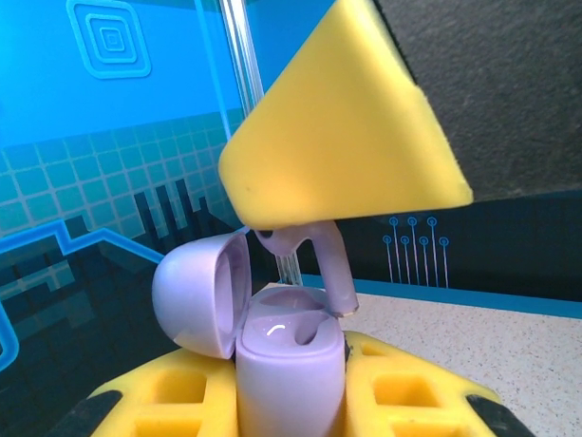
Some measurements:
> How far off is the upright purple charging case located at (290, 366) from whoever took this picture? Use inches. Just the number.
2.3
> Seen from the camera, which is farther off, point (276, 276) or the speckled table located at (478, 342)?
point (276, 276)
> Say the depth of the purple earbud located at (328, 261). Use inches. Just the number.
3.0
> Where along the depth axis is point (182, 124), counting from the camera? Use inches. Just the number.
26.6
> Q: distance between the purple earbud located at (328, 261) and point (147, 15)? Use inches. Just the number.
27.3
> Report the depth value at point (146, 382). Use inches. Just the number.
2.5
> From this vantage point, how far off is point (159, 229)? Use inches. Just the number.
25.0
> Could you work out the distance between point (182, 124) and the speckled table located at (478, 342)? Use inches. Just the number.
23.8
